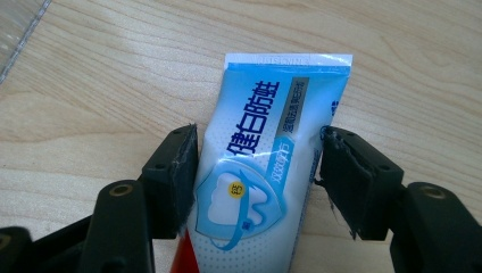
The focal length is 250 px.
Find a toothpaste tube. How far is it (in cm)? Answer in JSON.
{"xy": [267, 148], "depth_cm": 9.0}
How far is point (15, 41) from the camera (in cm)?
11.4
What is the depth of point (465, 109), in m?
0.132
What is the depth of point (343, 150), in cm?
8.0
